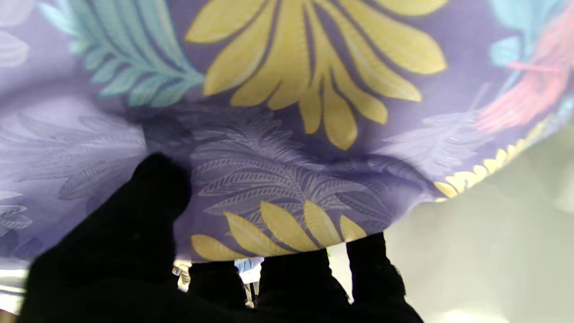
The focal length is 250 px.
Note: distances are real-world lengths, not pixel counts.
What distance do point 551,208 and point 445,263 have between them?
8.20 inches

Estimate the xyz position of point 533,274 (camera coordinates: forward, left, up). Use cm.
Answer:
(42.3, -44.6, -18.2)

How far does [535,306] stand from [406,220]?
25.7 cm

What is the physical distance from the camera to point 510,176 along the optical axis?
48.3 cm

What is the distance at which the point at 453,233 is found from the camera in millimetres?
520

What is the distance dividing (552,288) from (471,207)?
17.2 centimetres

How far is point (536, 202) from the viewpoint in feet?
1.487

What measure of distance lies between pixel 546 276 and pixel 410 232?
232mm

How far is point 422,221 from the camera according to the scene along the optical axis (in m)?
0.574

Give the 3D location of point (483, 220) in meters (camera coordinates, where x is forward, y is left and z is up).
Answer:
(0.491, -0.409, -0.099)

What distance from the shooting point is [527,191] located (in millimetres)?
465

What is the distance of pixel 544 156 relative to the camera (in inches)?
17.95

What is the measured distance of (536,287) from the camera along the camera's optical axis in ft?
1.361

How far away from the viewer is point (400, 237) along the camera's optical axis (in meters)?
0.609

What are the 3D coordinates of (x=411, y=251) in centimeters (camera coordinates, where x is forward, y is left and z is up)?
(58.0, -31.0, -19.1)

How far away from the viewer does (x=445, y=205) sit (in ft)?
1.777

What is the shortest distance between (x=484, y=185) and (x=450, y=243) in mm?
140
